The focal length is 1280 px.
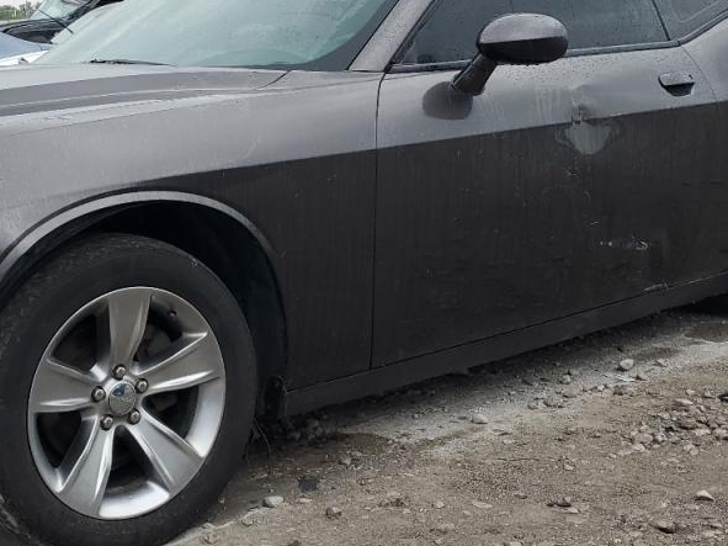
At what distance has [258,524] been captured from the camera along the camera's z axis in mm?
3222

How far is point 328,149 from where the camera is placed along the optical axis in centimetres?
328

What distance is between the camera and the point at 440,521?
3.25 meters

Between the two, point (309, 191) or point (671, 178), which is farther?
point (671, 178)

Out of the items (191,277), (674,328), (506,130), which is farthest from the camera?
(674,328)

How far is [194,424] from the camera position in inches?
123

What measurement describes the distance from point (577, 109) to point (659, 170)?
17.9 inches

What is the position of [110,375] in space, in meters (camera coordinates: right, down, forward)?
(-0.59, 0.24, 2.92)

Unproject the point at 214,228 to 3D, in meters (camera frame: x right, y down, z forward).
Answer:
(-0.37, -0.11, 3.17)

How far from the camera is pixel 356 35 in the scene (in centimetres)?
357

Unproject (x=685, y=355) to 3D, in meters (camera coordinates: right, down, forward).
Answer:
(1.14, 0.30, 4.76)

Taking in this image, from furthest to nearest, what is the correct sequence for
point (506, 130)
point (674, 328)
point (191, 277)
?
point (674, 328)
point (506, 130)
point (191, 277)

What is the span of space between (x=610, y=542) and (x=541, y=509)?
0.79 feet

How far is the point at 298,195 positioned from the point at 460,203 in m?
0.57

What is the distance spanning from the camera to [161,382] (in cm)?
301

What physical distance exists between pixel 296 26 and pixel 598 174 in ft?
3.42

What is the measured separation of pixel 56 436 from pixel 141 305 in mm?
383

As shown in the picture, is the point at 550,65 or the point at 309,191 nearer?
the point at 309,191

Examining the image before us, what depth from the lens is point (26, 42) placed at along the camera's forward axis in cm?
950

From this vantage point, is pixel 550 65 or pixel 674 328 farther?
pixel 674 328

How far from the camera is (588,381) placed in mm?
4462

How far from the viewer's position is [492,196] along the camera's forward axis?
12.1ft

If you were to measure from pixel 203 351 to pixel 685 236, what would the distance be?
2.00 m
